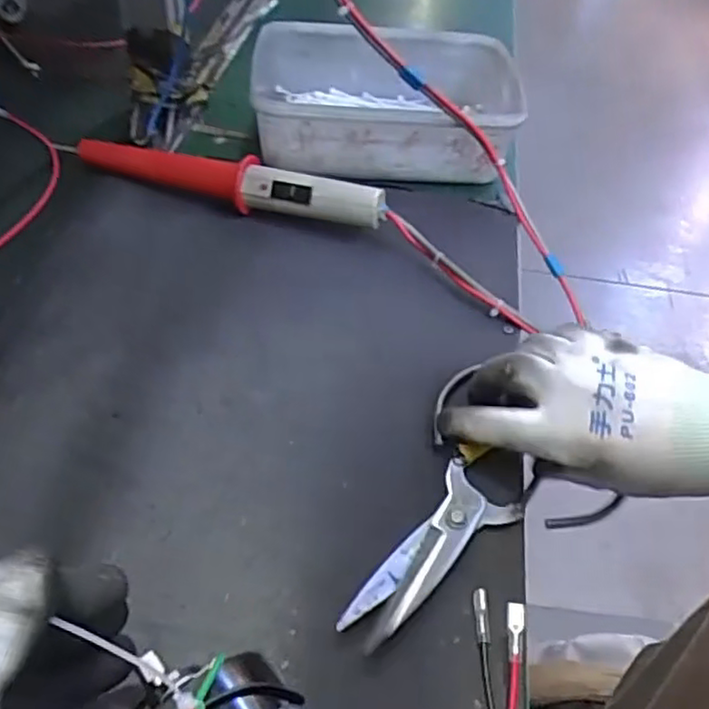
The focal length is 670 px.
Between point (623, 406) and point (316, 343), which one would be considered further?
point (316, 343)

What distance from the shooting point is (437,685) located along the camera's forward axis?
0.306 metres

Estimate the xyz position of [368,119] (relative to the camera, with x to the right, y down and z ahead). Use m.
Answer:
(0.011, -0.185, 0.528)

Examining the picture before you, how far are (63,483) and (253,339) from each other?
0.478ft

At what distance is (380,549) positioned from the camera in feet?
1.143

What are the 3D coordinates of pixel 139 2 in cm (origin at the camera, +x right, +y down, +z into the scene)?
(-17.2, -28.1, 53.4)

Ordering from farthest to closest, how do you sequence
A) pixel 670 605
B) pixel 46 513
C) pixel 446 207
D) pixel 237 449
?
pixel 670 605
pixel 446 207
pixel 237 449
pixel 46 513

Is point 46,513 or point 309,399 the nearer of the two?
point 46,513

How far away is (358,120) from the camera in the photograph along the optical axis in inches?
20.80

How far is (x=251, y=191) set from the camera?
50.4cm

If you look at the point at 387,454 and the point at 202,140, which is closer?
the point at 387,454

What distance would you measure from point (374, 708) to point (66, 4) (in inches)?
29.63

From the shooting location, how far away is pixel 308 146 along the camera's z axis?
0.547 meters

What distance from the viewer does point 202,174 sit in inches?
20.94

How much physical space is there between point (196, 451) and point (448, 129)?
0.322 metres

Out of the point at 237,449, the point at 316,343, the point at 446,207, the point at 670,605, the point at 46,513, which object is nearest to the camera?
the point at 46,513

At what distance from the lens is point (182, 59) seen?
58.2 cm

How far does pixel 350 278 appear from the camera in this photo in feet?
1.596

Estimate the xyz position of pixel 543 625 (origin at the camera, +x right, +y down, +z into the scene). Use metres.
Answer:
(0.305, 0.436, 1.079)

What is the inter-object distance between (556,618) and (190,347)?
35.19 inches

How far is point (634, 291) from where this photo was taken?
161.5cm

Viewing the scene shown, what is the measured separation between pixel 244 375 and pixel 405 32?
0.388 meters

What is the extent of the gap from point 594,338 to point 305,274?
20.8cm
